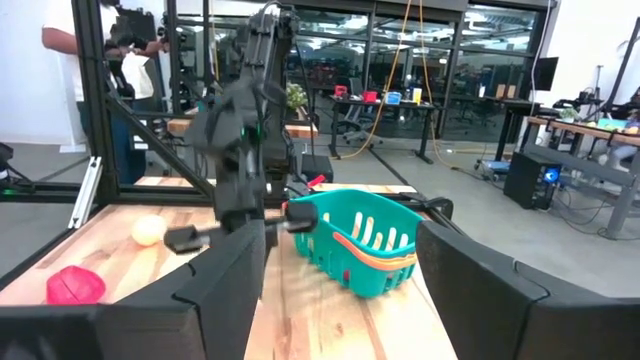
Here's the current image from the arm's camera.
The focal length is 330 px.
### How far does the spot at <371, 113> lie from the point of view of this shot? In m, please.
about 5.05 metres

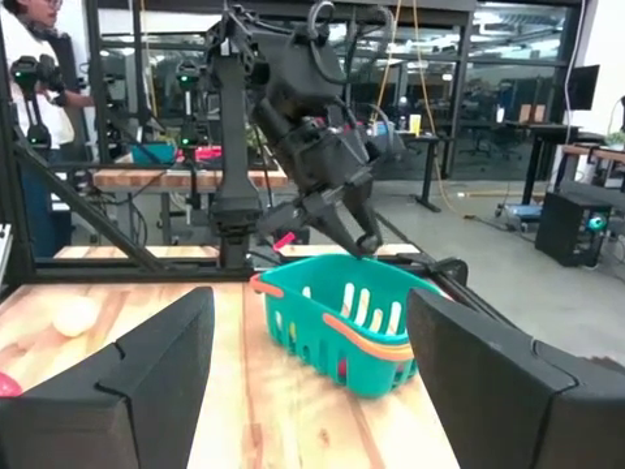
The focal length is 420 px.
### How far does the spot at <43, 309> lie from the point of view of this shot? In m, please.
about 0.61 metres

